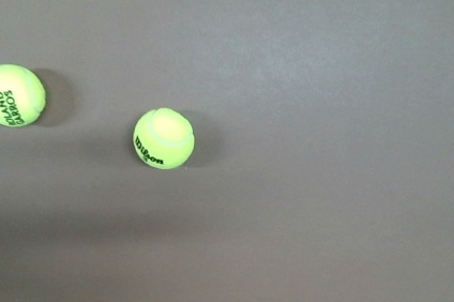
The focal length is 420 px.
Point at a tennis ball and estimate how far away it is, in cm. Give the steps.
Location: (10, 90)
Edges: (11, 64), (11, 125)
Apparent size = 125 − 64 = 61 px
Physical size ≈ 6.4 cm
Depth = focal length × physical size ÷ apparent size = 420 × 6.4 ÷ 61 = 44.1 cm
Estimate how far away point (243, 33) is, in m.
0.47
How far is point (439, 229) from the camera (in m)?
0.52
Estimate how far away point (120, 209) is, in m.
0.52
